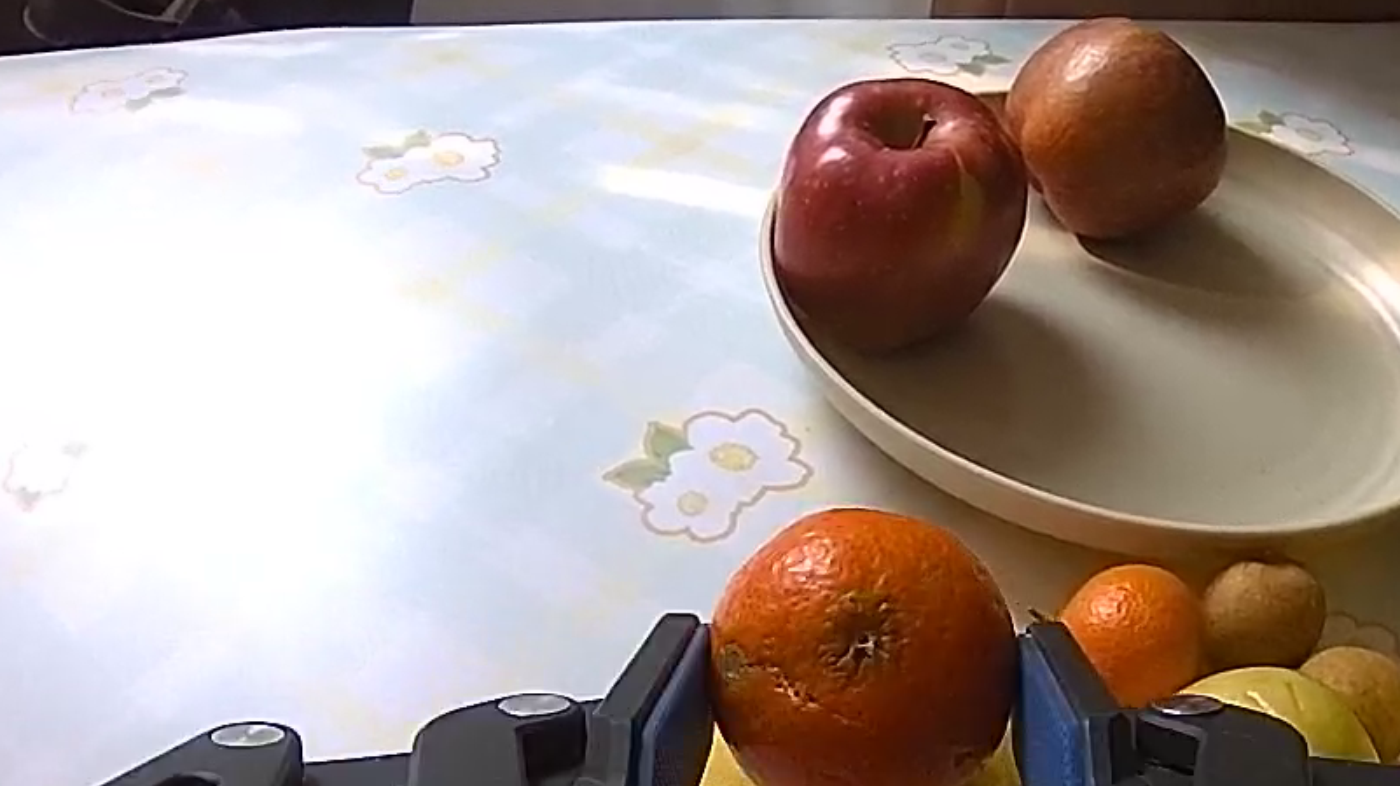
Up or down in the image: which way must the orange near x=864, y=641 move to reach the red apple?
up

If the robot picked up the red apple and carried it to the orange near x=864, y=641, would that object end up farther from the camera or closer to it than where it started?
closer

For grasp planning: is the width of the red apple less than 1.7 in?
no

